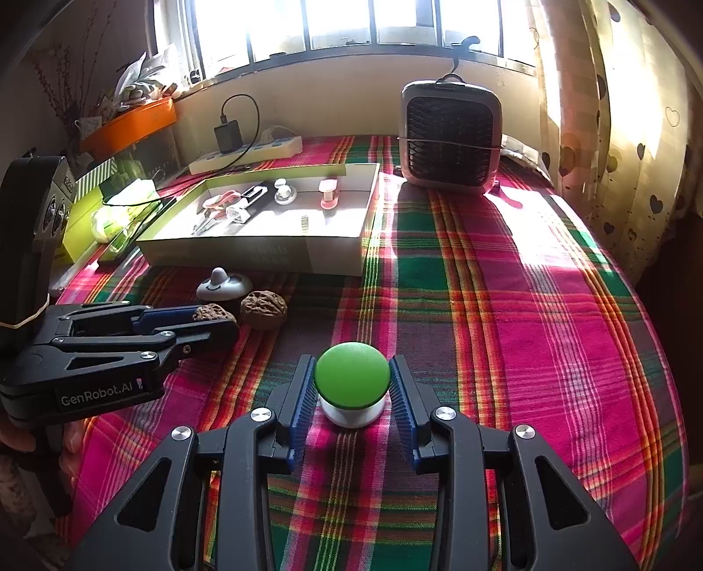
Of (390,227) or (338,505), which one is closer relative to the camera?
(338,505)

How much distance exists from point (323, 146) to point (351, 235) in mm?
396

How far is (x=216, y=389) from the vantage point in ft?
0.470

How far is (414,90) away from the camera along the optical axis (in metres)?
0.222

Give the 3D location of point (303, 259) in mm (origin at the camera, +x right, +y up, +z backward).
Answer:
(-33, 26, -195)

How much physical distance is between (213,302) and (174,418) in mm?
88

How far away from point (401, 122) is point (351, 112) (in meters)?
0.314

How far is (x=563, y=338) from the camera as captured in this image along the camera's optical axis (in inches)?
5.60

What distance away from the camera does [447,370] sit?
0.464 feet

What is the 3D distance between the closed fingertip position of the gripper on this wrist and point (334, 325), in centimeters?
4.7

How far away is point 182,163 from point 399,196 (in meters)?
0.636

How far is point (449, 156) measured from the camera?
252 millimetres

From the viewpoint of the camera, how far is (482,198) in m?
0.281

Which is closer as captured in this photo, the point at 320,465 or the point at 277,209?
the point at 320,465

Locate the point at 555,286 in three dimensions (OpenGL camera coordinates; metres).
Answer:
(0.170, 0.007, -0.175)

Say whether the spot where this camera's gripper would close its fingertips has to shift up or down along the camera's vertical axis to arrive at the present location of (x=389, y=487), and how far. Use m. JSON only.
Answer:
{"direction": "down", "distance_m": 0.053}

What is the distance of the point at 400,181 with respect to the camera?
317 mm

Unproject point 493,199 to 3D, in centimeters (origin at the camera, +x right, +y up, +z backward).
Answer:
(17.4, 11.5, -28.0)

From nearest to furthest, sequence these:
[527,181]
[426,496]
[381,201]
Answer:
[426,496] < [381,201] < [527,181]

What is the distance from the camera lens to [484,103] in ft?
0.650

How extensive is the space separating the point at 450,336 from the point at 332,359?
8.1 centimetres

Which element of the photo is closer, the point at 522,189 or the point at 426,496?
the point at 426,496

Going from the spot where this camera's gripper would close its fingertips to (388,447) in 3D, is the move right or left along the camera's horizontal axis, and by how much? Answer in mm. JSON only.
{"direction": "right", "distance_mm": 18}

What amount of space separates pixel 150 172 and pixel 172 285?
49.5 centimetres

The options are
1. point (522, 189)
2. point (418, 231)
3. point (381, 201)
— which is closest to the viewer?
point (418, 231)

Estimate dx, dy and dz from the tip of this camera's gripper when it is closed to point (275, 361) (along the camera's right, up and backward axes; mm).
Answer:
(-46, -4, -27)

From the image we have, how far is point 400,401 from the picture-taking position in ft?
0.302
